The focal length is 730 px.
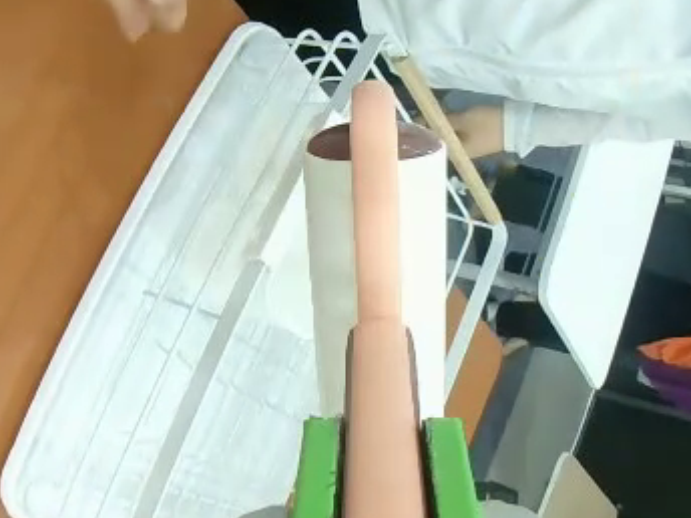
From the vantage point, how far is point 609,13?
1.789 ft

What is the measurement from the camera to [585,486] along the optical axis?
80.75 inches

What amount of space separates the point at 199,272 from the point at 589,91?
37.3 cm

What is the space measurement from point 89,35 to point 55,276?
16.3cm

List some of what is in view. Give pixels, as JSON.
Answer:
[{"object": "lint roller", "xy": [380, 260]}]

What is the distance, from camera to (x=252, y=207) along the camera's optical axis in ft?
1.993

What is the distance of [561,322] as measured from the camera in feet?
3.997

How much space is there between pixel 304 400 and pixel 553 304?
0.594m

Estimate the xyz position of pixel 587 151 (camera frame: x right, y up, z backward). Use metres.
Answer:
(0.416, 0.186, -1.200)

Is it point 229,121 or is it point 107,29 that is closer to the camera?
point 107,29

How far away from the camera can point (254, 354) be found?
645mm

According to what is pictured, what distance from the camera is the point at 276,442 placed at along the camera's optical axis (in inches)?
27.24

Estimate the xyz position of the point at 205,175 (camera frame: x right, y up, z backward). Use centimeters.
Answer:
(-10.9, 6.5, -56.0)

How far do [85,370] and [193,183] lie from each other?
0.163 metres

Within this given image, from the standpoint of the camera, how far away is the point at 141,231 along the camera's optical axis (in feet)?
1.695

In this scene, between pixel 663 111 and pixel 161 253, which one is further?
pixel 663 111

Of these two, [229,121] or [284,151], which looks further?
[284,151]

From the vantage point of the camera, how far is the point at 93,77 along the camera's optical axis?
462 mm
